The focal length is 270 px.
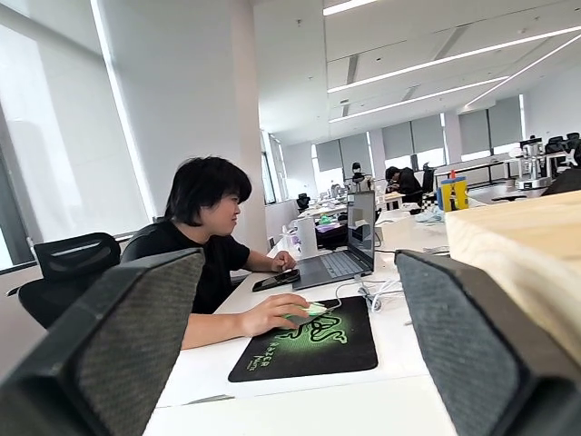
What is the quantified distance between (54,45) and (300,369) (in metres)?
2.516

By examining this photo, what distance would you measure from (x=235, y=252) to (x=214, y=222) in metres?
0.193

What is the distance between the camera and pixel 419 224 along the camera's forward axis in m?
1.341

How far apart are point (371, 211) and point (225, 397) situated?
23.91 inches

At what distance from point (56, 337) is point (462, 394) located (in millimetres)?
86

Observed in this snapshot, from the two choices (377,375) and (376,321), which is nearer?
(377,375)

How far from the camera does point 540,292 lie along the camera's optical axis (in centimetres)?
7.1

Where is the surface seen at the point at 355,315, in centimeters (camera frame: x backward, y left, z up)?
(-56.6, -12.2, -15.9)

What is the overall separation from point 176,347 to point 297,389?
359mm

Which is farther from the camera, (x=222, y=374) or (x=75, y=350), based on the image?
(x=222, y=374)

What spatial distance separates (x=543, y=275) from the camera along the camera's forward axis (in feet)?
0.235

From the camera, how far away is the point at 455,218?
0.128 m

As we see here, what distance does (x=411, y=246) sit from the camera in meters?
0.998

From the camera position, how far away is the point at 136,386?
0.209 ft

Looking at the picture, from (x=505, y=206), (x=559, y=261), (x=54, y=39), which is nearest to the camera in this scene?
(x=559, y=261)

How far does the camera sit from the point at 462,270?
0.067 m

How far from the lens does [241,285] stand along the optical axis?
3.109 ft

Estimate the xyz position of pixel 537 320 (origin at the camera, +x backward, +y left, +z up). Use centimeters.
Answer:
(-7.1, -6.3, -2.1)

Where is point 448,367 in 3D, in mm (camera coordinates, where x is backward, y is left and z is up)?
(-69, -38, -32)

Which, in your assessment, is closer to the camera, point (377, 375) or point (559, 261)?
point (559, 261)

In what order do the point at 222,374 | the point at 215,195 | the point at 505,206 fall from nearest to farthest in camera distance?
1. the point at 505,206
2. the point at 222,374
3. the point at 215,195

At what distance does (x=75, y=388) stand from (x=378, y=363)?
0.420 m

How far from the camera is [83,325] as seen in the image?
5.4cm
